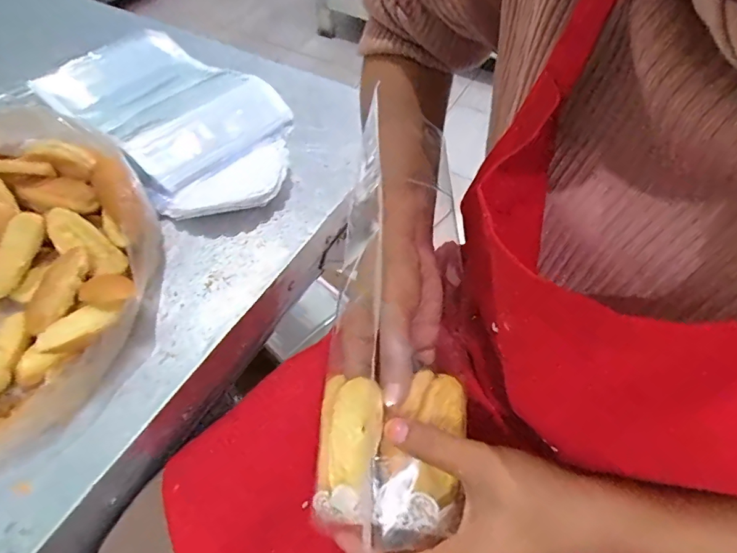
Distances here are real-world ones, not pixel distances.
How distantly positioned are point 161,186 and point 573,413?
18.23 inches

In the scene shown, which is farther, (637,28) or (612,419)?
(612,419)

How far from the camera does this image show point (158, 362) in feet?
1.316

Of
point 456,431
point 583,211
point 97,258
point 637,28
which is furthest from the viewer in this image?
point 97,258

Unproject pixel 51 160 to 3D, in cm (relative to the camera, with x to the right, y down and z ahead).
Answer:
(-32.9, -12.0, 46.7)

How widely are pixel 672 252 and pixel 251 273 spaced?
36.1 cm

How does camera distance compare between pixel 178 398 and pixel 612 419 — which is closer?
pixel 612 419

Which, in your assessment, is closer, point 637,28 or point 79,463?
point 637,28

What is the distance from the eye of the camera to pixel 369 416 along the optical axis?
28.3cm

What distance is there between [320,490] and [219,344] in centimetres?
17.6

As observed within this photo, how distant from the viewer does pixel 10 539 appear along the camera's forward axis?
0.319 m

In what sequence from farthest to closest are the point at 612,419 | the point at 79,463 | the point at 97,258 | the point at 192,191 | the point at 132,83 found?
the point at 132,83
the point at 192,191
the point at 97,258
the point at 79,463
the point at 612,419

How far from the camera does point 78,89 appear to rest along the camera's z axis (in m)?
0.612

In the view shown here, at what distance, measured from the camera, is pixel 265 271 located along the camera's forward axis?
1.501 feet

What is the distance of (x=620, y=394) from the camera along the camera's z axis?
205 mm

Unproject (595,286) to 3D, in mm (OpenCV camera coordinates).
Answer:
(124, 5, 247)

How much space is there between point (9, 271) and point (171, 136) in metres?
0.217

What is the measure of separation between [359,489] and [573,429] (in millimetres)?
132

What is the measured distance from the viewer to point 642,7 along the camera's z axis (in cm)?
17.7

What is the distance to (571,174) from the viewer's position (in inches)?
9.51

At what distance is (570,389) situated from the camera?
221 mm

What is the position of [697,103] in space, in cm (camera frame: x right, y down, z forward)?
(12.5, -6.5, 17.1)

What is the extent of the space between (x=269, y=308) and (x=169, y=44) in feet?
1.622
